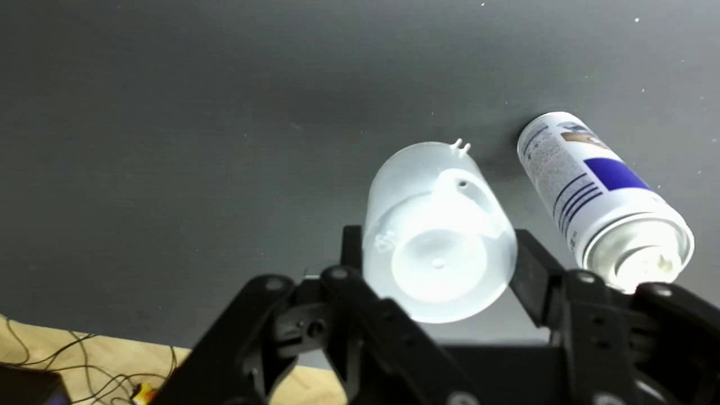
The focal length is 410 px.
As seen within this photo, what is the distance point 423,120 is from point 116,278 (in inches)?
17.26

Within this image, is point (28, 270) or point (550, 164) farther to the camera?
point (28, 270)

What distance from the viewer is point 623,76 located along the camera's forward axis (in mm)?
352

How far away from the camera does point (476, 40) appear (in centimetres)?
34.7

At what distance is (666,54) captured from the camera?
34.0cm

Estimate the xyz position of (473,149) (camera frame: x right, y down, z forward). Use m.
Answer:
(0.108, -0.053, 0.398)

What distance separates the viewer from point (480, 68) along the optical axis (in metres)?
0.359

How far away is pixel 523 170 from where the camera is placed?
406 mm

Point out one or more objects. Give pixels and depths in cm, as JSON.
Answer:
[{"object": "translucent lid", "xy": [439, 236], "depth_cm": 15.6}, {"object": "black table", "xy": [169, 169], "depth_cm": 44.0}, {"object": "spray can", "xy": [604, 197], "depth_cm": 24.9}]

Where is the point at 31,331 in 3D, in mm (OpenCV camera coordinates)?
(-1480, 570, 1847)

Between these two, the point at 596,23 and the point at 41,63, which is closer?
the point at 596,23

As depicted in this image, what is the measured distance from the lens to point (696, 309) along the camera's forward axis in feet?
0.353

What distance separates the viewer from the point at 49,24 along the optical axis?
37.1 cm

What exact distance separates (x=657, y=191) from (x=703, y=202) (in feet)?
0.156

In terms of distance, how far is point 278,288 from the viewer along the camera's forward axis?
0.112 metres

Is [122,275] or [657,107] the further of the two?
[122,275]

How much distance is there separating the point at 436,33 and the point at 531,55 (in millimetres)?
83

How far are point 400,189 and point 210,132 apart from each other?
0.978 feet
